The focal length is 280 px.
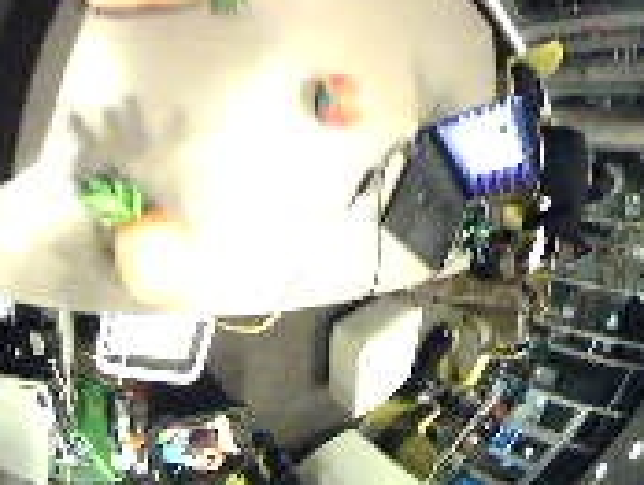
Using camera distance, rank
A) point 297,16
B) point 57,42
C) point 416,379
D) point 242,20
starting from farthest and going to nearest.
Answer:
point 416,379, point 297,16, point 242,20, point 57,42

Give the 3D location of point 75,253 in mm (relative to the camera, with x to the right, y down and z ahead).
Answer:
(-290, 37, 264)

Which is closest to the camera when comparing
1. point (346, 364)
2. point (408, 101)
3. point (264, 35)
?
point (264, 35)

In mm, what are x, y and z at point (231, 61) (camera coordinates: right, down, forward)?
(-117, -238, 304)

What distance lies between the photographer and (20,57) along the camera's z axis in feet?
0.376

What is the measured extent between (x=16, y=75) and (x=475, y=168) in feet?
2.966

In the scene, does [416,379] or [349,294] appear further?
[416,379]

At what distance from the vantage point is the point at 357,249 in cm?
57.4

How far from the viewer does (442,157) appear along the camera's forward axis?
68.0 centimetres

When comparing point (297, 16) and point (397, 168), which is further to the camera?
point (397, 168)

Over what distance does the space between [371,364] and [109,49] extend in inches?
63.64

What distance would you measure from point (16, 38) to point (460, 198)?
96.8 cm

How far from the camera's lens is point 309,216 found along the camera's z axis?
18.52 inches

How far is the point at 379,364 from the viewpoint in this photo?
1.526 meters

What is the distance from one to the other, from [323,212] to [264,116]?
7.78 inches

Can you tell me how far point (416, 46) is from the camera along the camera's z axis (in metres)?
0.544

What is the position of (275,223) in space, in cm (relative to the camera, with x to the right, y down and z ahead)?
(-7.0, -2.7, 43.2)

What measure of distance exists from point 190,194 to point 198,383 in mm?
1085

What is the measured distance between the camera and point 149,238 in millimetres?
250

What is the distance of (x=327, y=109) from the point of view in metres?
0.380

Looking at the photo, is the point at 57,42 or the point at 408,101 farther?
the point at 408,101

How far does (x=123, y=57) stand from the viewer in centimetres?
21.9

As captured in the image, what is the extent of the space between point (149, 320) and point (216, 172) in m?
0.818
